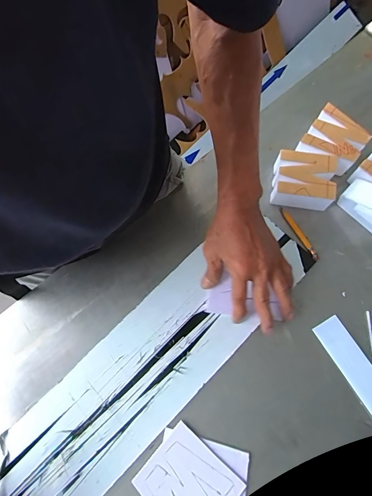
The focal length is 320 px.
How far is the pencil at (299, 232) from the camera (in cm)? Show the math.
Opposite edges: (280, 209), (317, 260)
Physical span across the line of sight ≈ 9.4 cm
Span in the image = √((317 - 280)² + (260 - 209)²) = 63 px
Depth = focal length · physical span / span in the image = 320 · 9.4 / 63 = 47.7 cm
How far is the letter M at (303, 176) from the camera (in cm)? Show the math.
Opposite edges: (271, 184), (337, 184)
Physical span across the line of sight ≈ 9.8 cm
Span in the image = 337 - 271 = 66 px
Depth = focal length · physical span / span in the image = 320 · 9.8 / 66 = 47.5 cm
